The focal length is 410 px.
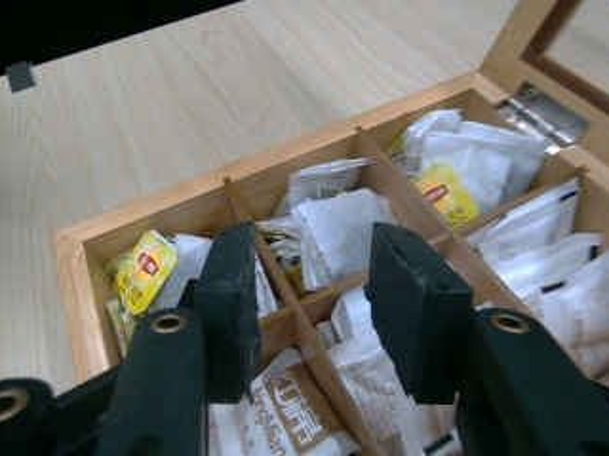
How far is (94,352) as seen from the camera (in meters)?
0.141

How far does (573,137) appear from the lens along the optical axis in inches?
7.71

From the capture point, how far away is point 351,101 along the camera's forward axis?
0.332 meters

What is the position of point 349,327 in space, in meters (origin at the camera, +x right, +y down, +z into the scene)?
(0.017, 0.038, 0.159)

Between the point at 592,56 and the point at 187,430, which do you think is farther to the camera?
the point at 592,56

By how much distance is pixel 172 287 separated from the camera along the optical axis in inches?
6.52

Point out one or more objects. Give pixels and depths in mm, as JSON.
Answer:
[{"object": "sachet", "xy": [345, 232], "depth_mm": 171}]

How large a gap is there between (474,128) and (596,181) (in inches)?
2.12

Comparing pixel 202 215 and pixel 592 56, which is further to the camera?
pixel 592 56

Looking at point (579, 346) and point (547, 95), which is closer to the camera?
point (579, 346)

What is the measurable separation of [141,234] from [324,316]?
0.293 ft

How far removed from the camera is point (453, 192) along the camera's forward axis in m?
0.194

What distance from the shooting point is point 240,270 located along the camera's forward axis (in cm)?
7.9

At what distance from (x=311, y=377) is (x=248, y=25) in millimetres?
360

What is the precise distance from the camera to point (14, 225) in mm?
269

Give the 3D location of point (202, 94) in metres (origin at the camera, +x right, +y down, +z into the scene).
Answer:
(-0.087, -0.114, 0.345)

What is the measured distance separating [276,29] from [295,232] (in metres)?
0.291

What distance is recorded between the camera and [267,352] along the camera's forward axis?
16.7 cm
